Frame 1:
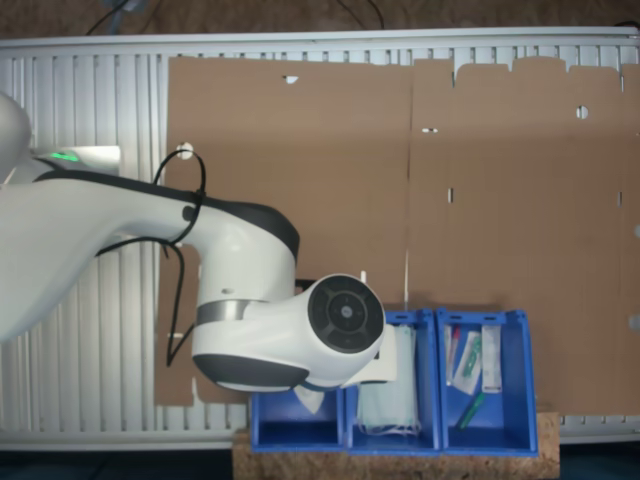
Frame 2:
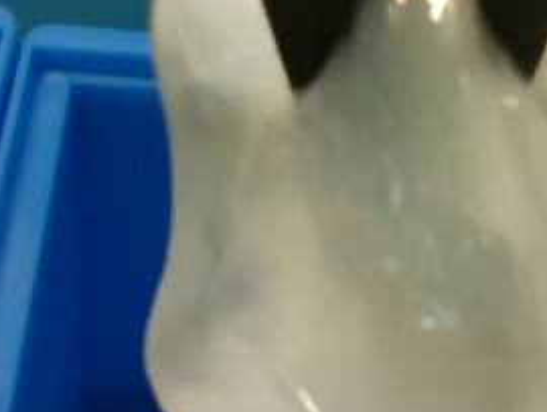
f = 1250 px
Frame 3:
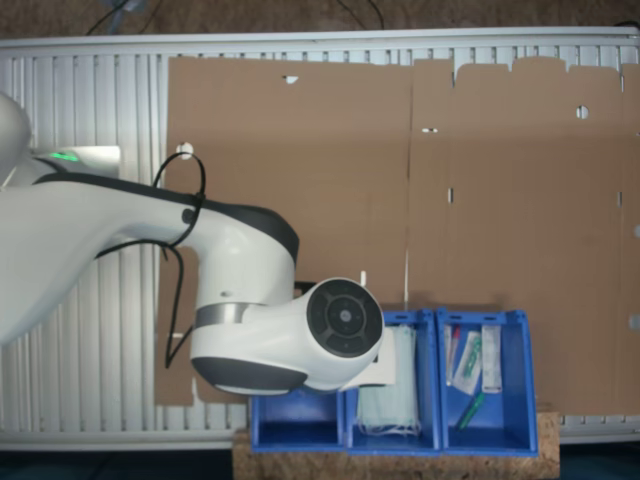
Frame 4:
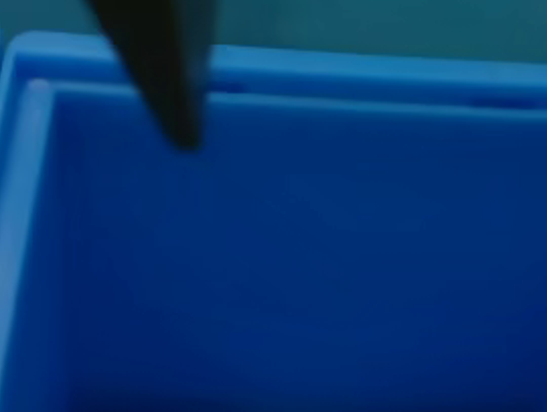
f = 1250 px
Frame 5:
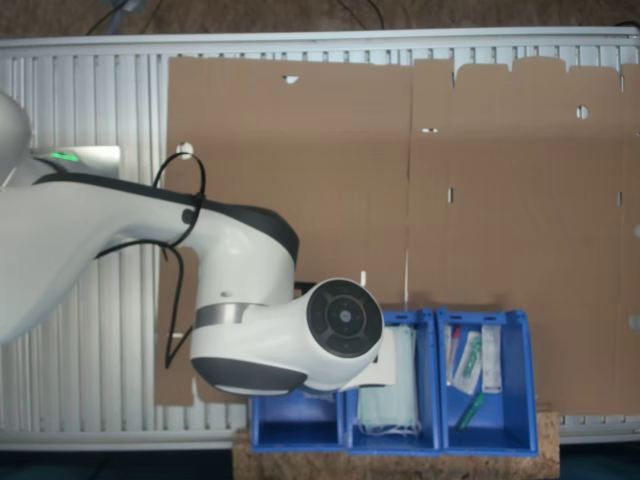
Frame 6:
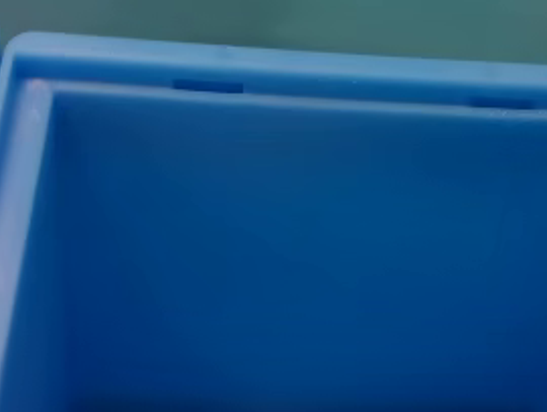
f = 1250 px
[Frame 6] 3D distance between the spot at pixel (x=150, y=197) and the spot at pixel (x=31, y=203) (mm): 45
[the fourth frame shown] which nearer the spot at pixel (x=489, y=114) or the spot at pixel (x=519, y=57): spot at pixel (x=489, y=114)
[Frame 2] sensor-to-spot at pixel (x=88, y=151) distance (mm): 282
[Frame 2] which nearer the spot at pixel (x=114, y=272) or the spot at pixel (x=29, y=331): spot at pixel (x=29, y=331)
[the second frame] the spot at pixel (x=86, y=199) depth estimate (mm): 295
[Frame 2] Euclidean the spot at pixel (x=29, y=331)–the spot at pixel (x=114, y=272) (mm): 83
